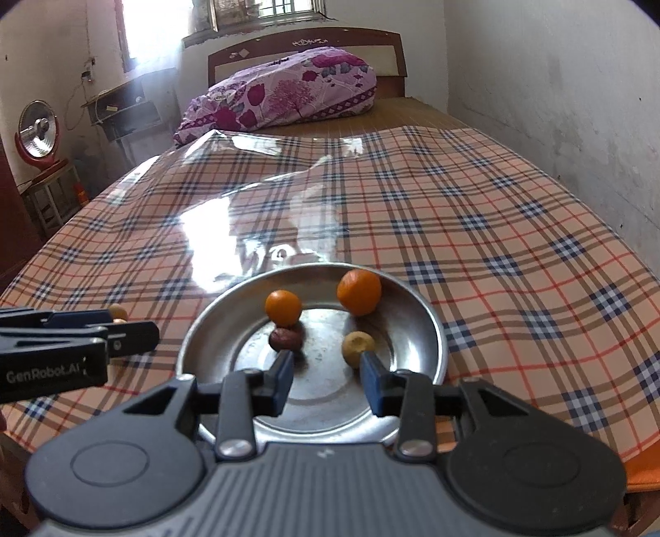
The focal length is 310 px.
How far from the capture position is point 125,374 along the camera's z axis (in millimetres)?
252

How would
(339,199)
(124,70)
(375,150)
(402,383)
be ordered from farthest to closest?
(124,70)
(375,150)
(339,199)
(402,383)

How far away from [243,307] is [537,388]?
268mm

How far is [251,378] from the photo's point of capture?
0.312 ft

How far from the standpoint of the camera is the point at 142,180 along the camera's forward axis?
60.4cm

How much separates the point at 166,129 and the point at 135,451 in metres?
2.259

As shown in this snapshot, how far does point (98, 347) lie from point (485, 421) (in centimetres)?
14.8

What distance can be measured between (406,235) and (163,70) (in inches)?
77.28

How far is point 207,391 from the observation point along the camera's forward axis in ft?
0.277

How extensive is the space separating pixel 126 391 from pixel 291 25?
6.870 feet

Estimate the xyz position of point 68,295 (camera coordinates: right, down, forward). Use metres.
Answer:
(-0.417, 0.015, 0.364)

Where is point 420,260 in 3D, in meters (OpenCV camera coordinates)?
(0.106, -0.030, 0.346)

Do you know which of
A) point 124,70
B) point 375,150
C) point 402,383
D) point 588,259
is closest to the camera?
point 402,383

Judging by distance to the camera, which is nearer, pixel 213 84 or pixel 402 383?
pixel 402 383

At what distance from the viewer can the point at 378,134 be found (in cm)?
68.9

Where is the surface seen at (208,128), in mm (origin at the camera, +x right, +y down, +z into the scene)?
(-465, -609, 1019)

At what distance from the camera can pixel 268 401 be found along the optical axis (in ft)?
0.298

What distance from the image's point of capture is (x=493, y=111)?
4.094ft

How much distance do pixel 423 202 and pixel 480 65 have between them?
148.0 centimetres

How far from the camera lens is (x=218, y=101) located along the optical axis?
3.171 feet

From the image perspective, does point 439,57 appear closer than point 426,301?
No

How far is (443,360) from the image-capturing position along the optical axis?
0.199 m

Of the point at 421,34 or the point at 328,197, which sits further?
the point at 421,34
